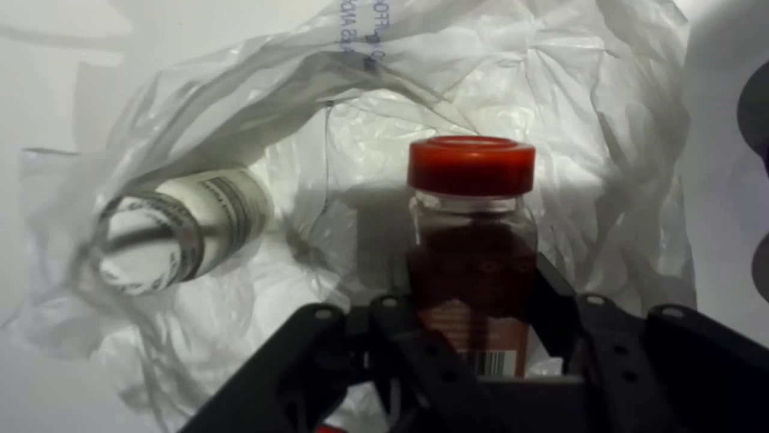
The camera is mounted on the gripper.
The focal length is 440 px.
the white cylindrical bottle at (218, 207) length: 8.5 centimeters
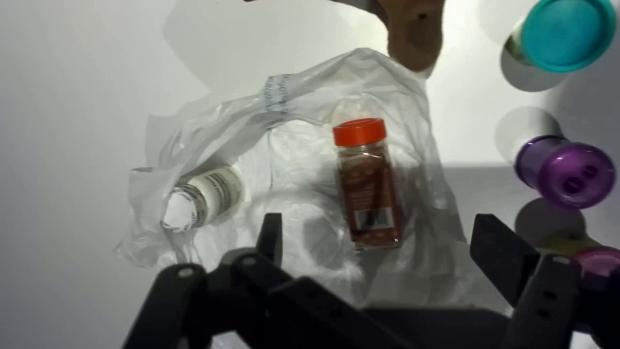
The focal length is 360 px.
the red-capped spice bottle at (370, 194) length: 10.8 centimeters
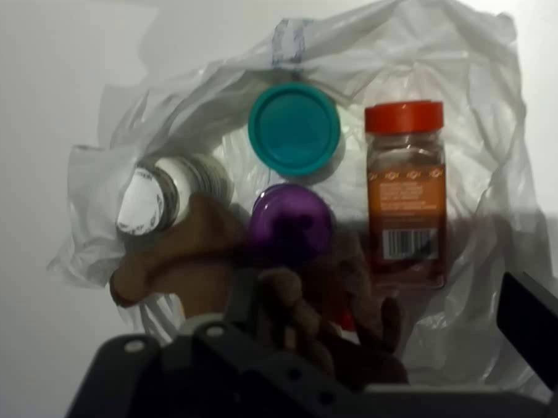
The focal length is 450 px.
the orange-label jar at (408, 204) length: 10.5 centimeters
